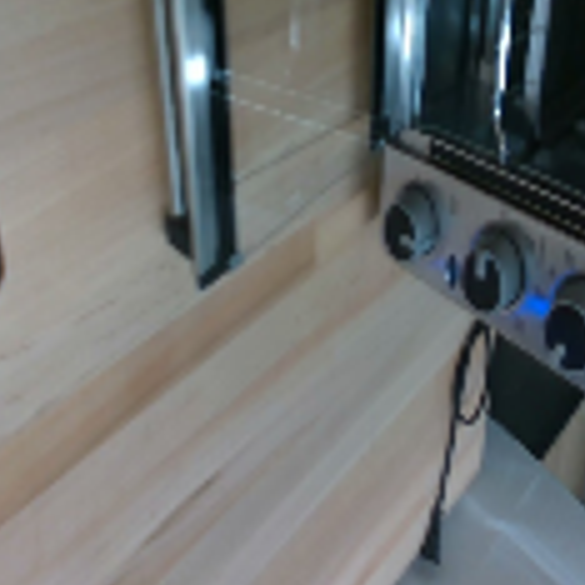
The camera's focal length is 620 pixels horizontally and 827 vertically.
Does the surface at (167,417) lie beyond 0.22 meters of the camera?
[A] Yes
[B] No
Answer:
[A] Yes
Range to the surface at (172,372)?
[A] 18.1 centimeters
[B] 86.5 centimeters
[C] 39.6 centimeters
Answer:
[C] 39.6 centimeters
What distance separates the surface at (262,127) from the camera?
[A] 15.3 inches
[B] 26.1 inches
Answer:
[A] 15.3 inches
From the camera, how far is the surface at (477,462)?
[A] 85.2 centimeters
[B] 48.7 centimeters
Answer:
[A] 85.2 centimeters
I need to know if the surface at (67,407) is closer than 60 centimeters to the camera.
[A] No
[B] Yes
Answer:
[B] Yes
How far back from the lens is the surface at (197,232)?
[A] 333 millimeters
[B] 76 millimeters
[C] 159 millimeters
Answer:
[A] 333 millimeters
